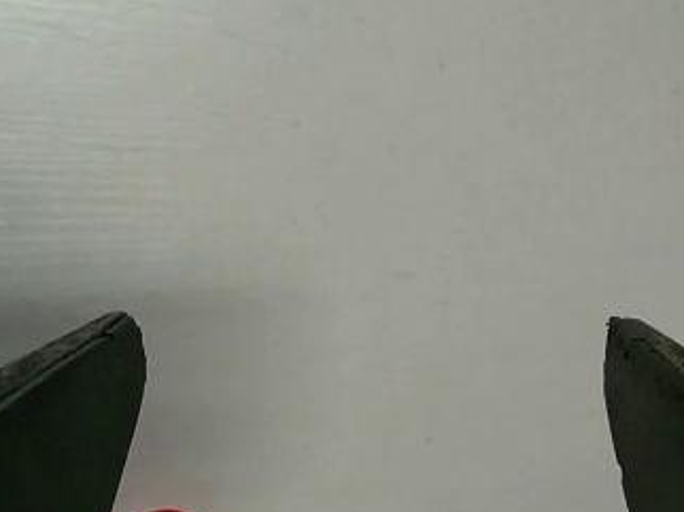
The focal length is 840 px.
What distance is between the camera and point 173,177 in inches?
10.89

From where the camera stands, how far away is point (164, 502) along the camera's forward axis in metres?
0.304

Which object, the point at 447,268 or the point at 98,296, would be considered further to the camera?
the point at 447,268

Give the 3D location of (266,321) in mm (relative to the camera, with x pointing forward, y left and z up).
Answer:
(307, 27, -24)

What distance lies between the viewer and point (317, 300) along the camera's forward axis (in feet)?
1.039

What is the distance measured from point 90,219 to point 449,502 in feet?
0.687

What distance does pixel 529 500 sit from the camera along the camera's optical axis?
407 millimetres

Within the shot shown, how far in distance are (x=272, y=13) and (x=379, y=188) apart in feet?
0.252

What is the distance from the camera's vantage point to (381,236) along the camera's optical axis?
324 millimetres

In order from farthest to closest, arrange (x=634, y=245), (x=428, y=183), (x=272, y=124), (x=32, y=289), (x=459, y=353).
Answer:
(x=634, y=245) > (x=459, y=353) > (x=428, y=183) > (x=272, y=124) > (x=32, y=289)

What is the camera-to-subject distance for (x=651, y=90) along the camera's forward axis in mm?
381

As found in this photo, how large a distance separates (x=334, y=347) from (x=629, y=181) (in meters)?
0.170

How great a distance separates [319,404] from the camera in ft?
1.076

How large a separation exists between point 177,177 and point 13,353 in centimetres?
7.4

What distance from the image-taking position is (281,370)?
1.036ft

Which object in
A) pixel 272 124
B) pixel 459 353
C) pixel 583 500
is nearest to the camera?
pixel 272 124

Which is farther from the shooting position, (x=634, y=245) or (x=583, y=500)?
(x=583, y=500)

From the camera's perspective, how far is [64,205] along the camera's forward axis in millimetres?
261

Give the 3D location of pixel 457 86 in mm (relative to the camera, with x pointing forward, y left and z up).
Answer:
(325, -46, 67)

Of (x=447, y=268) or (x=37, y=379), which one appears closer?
(x=37, y=379)

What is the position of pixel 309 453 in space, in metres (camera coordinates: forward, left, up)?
(0.332, 0.012, -0.078)

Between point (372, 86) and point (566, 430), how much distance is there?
0.206 metres

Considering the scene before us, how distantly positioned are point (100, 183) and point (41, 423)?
0.163 meters
